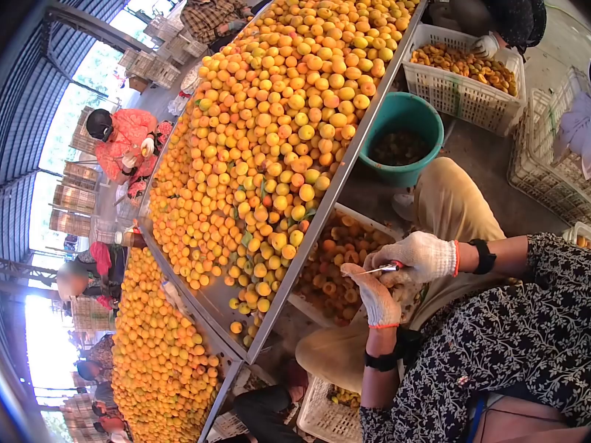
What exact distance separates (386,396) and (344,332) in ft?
0.828

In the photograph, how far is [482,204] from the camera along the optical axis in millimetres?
333

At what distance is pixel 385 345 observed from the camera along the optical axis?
310 millimetres

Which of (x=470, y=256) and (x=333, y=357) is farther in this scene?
(x=333, y=357)

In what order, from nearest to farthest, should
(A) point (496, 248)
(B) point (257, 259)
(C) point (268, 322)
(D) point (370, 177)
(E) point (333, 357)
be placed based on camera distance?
1. (A) point (496, 248)
2. (E) point (333, 357)
3. (C) point (268, 322)
4. (B) point (257, 259)
5. (D) point (370, 177)

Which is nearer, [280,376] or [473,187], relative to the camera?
[473,187]

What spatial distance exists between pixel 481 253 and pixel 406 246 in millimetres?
142

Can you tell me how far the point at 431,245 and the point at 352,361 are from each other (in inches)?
13.26

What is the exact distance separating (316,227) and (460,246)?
0.307m

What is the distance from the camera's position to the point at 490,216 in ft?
1.091

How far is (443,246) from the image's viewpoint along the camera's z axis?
0.304 metres

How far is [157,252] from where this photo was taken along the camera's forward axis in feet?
2.758

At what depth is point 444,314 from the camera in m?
0.314

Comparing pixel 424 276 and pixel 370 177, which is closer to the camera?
pixel 424 276

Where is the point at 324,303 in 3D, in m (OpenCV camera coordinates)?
(0.092, 0.264, 0.690)

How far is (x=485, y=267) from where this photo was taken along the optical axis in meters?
0.269

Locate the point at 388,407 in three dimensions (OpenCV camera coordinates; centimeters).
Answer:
(15.7, 32.7, 27.2)

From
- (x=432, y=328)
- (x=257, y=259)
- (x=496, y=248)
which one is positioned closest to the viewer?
(x=496, y=248)

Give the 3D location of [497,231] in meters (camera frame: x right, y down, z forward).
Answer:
(0.418, 0.017, 0.329)

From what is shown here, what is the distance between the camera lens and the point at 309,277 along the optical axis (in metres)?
0.710

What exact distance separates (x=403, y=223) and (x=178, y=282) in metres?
0.885

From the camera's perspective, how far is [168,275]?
0.776m

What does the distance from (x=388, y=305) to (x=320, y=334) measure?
0.287m
